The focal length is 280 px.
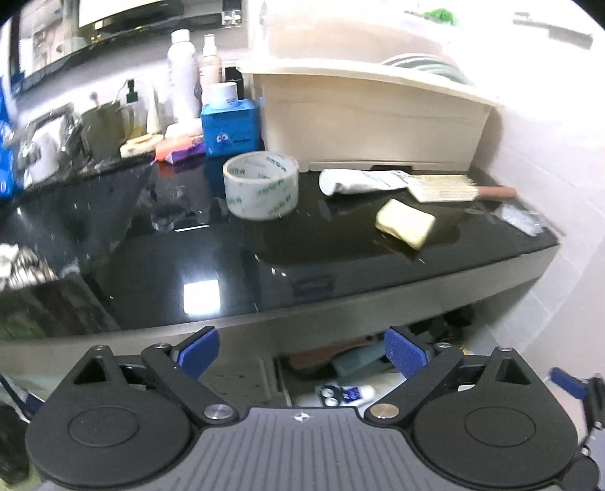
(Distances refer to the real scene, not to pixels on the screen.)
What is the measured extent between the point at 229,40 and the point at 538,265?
0.707 m

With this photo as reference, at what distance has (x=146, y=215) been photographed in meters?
0.298

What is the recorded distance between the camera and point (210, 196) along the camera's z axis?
1.074ft

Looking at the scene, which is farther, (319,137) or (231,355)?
(319,137)

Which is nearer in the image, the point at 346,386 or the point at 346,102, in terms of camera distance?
the point at 346,102

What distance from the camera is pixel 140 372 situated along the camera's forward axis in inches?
3.18

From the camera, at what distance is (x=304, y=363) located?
0.472 meters

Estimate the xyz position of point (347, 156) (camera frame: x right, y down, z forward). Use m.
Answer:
(0.063, -0.149, 0.376)

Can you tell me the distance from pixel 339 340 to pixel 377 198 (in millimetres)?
178

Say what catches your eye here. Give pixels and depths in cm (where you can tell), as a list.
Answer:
- white wall (548,170)
- blue box (230,126): 39.0 cm
- cream storage box (370,120): 33.8 cm
- yellow sponge (405,224): 26.5 cm
- white tube (359,181): 32.4 cm
- black countertop (170,264): 23.9 cm

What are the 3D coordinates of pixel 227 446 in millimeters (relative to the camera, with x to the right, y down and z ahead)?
(-16, 38, 47)

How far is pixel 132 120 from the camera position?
0.456 m

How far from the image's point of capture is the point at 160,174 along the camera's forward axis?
0.380 meters

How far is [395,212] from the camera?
0.277 metres

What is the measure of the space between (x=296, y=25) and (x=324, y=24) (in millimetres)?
48

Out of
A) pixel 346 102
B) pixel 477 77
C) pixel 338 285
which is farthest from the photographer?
pixel 477 77

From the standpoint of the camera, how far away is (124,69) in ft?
1.324

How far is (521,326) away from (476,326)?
0.326 ft
